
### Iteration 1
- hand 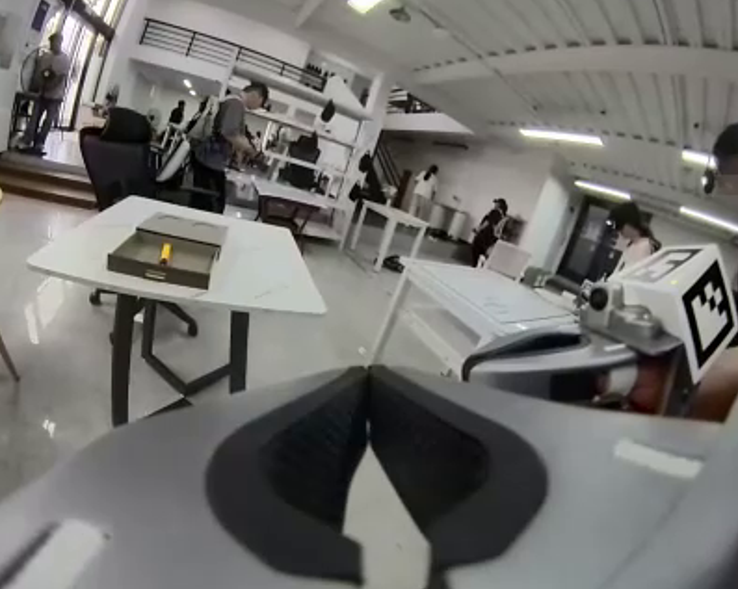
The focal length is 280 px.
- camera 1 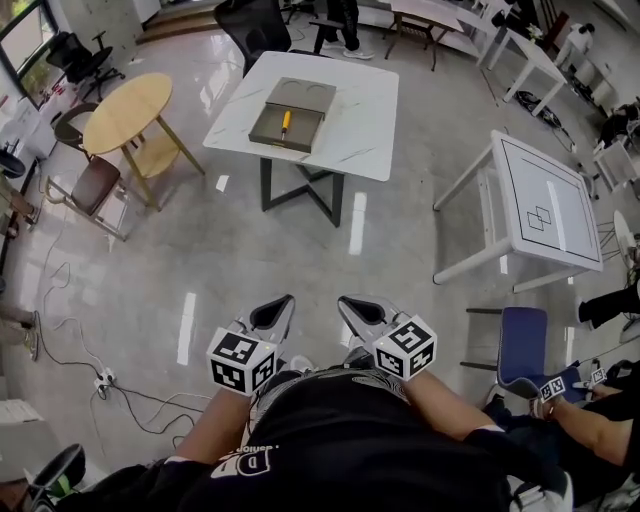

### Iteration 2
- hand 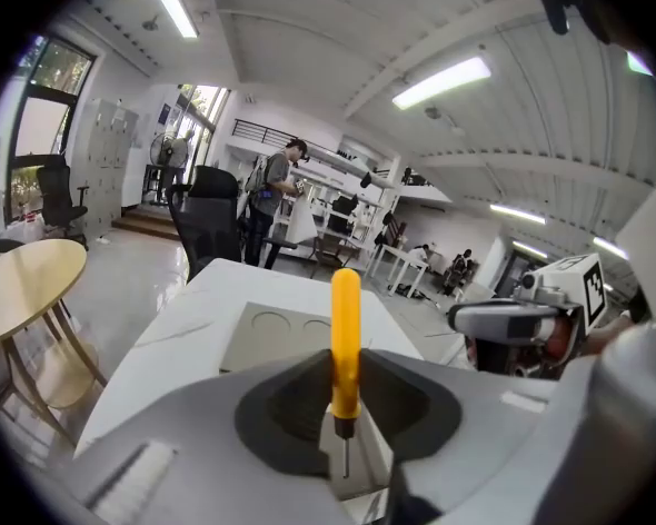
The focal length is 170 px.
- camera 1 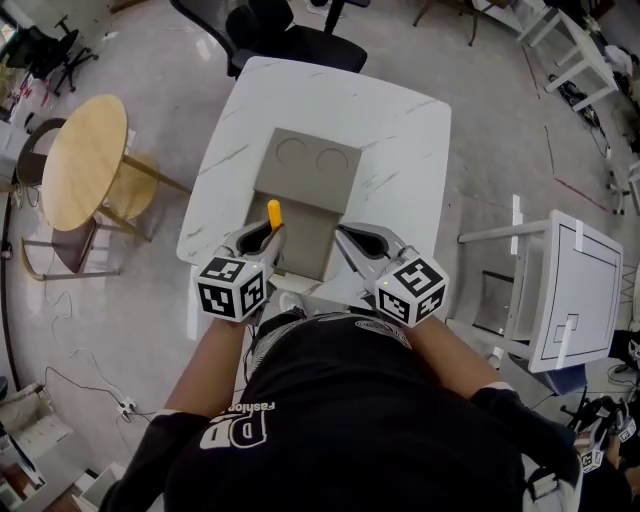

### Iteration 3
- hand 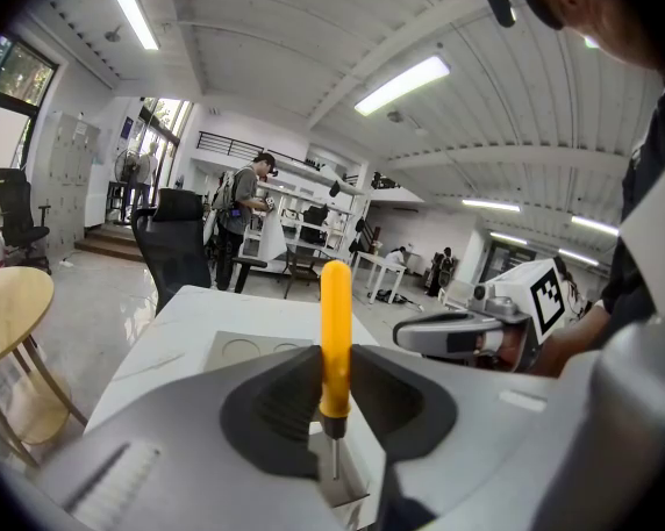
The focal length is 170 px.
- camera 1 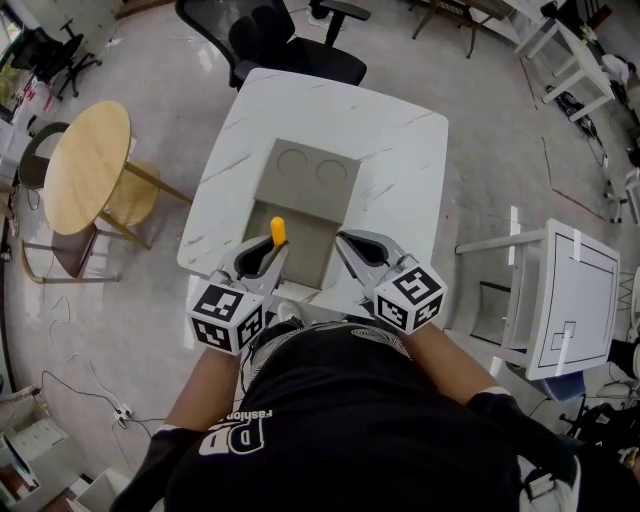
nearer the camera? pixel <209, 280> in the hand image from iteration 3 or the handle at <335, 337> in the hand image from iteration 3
the handle at <335, 337> in the hand image from iteration 3
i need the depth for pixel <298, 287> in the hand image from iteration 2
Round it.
2 ft
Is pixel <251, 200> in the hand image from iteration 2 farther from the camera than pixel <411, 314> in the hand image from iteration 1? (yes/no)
yes
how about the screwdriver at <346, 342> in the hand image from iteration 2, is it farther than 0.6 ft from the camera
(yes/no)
no
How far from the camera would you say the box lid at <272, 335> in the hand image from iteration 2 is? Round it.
1 ft
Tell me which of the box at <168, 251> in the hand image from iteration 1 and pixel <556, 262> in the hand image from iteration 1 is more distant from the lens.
pixel <556, 262> in the hand image from iteration 1
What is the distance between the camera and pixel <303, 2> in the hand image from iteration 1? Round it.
7 ft
